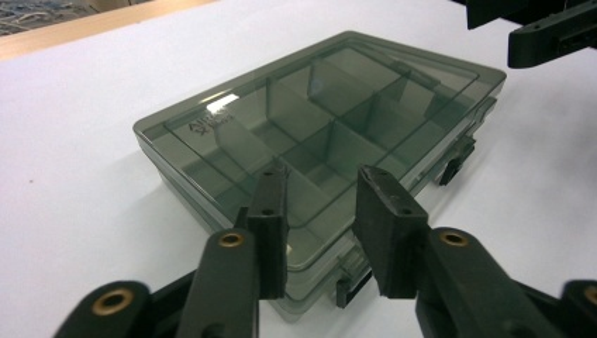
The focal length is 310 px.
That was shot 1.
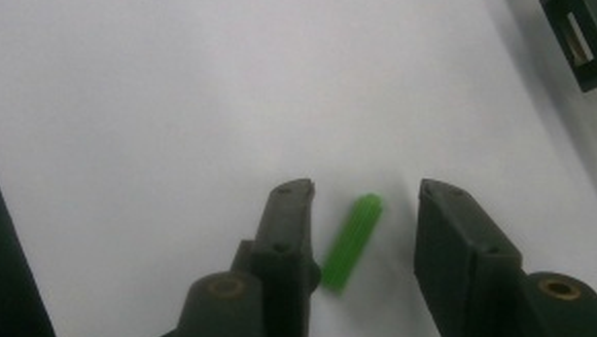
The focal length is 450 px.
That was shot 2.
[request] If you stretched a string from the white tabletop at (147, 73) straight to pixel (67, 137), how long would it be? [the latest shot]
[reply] The 3D distance between the white tabletop at (147, 73) and pixel (67, 137) comes to 2.7 cm.
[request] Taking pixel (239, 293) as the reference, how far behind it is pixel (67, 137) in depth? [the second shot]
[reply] Relative to pixel (239, 293), pixel (67, 137) is further back by 5.6 cm.
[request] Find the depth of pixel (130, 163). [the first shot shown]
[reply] The depth at pixel (130, 163) is 21.0 cm.
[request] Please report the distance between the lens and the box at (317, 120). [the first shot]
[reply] From the lens, the box at (317, 120) is about 20.4 cm away.
